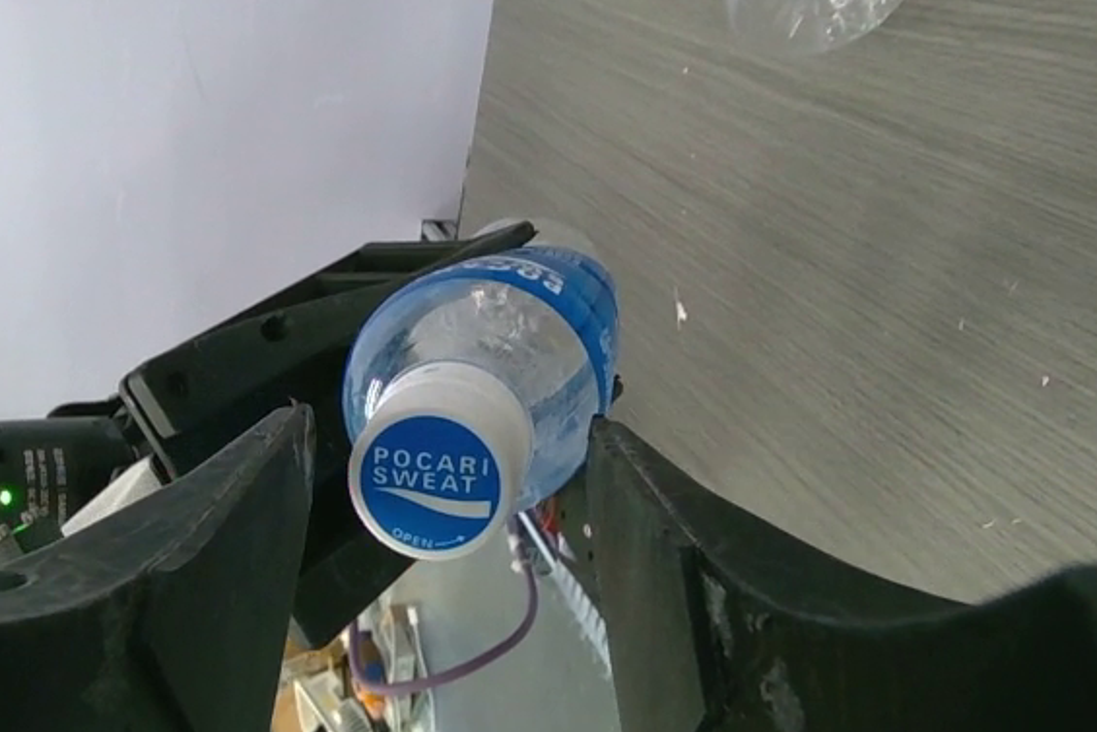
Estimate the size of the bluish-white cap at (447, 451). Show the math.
Real span ≈ 3.5 cm
Edge pixels: (393, 548), (490, 376)
Span in pixels = sqrt((490 - 393)^2 + (548 - 376)^2) = 197 px
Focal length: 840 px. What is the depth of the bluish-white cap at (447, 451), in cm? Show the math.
Distance from the camera = focal length * real span / span in pixels = 840 * 3.5 / 197 = 14.9 cm
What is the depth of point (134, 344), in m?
0.785
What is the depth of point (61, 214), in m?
0.704
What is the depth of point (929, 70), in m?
0.306
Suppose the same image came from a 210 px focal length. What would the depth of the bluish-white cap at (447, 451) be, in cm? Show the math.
Distance from the camera = focal length * real span / span in pixels = 210 * 3.5 / 197 = 3.7 cm
